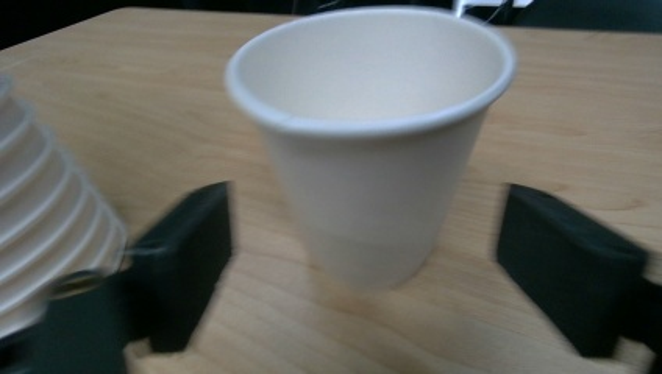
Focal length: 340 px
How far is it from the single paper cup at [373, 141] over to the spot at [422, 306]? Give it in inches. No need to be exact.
About 3 in

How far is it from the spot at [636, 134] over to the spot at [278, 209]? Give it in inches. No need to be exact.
About 9 in

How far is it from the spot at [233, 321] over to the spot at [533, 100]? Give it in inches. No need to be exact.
About 10 in

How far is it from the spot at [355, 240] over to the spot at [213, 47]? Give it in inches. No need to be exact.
About 14 in

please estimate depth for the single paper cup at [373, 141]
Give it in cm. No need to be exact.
About 9 cm

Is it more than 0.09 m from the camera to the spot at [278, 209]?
Yes

